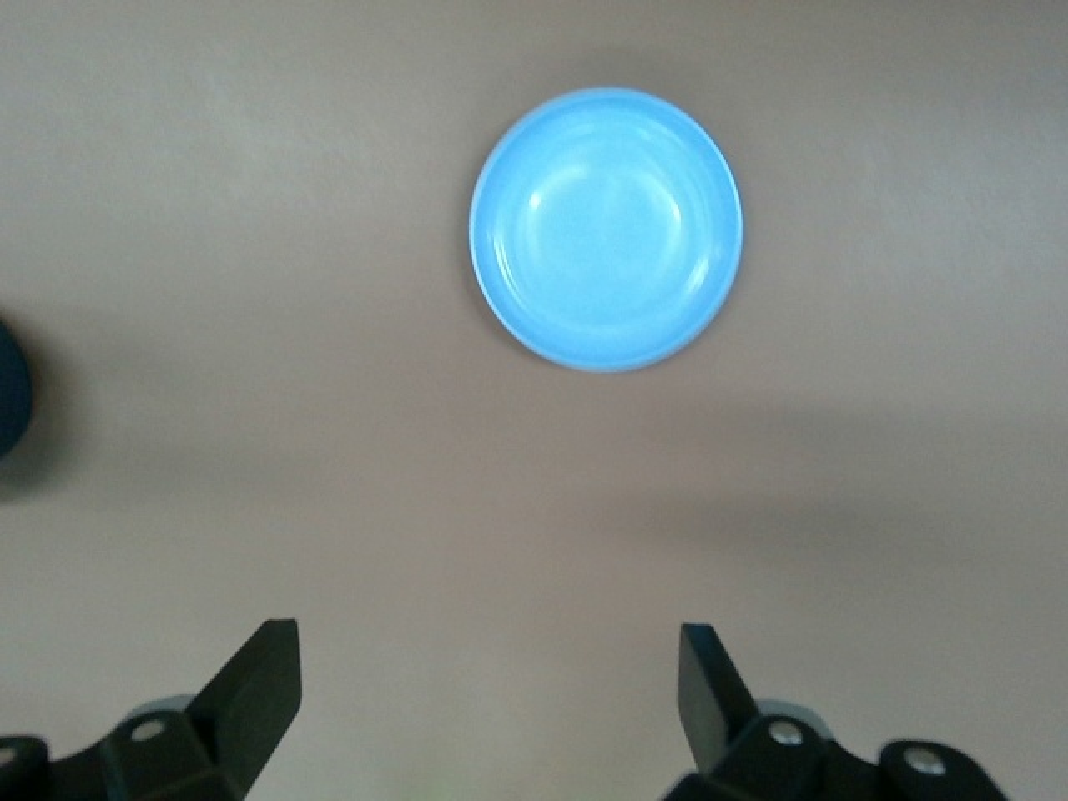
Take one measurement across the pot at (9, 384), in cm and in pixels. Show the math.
Physical size ≈ 9.0 cm
Edges: (16, 337), (16, 446)
Size in the image = 446 − 337 = 109 px
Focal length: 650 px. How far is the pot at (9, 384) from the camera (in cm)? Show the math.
Distance = focal length × physical size ÷ size in the image = 650 × 9.0 ÷ 109 = 53.7 cm
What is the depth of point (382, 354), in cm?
52.1
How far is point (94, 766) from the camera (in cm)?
10.1
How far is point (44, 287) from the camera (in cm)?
51.8
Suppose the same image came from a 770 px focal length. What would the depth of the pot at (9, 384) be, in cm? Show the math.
Distance = focal length × physical size ÷ size in the image = 770 × 9.0 ÷ 109 = 63.6 cm
